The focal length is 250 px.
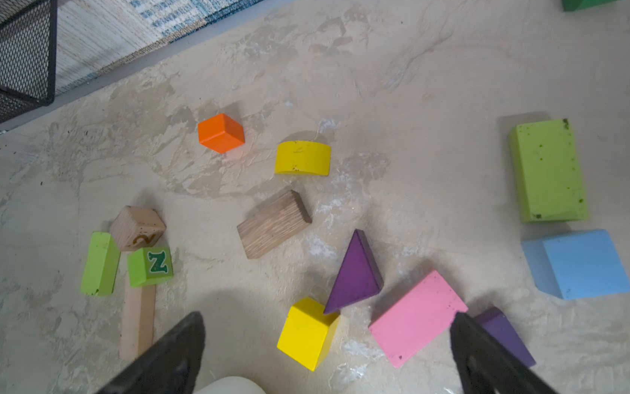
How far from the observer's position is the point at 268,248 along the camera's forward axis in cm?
22.2

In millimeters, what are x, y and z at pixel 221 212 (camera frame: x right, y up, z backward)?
(-92, -14, -257)

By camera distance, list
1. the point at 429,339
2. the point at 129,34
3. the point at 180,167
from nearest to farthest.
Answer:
the point at 429,339 → the point at 180,167 → the point at 129,34

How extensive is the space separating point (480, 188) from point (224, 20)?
343mm

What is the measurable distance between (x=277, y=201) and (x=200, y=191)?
0.332ft

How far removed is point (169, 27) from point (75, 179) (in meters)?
0.224

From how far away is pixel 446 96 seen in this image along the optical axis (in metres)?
0.196

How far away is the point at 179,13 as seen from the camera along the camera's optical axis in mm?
318

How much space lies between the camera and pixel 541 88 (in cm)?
17.3

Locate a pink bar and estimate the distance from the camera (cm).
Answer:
[416, 317], 16.8 cm

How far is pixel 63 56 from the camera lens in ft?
1.188

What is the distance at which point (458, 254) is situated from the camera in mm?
177

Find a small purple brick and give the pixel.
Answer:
(504,335)

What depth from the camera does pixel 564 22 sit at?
0.173m

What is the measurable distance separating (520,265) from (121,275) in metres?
0.374

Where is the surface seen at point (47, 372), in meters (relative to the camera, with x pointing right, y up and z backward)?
(-0.300, -0.183, -0.307)

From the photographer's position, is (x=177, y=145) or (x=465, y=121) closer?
(x=465, y=121)

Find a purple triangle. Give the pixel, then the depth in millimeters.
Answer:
[356,272], 172 millimeters

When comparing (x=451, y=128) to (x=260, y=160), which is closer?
(x=451, y=128)

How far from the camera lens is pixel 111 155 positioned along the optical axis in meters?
0.332

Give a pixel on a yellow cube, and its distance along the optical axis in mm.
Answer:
(308,332), 177 mm
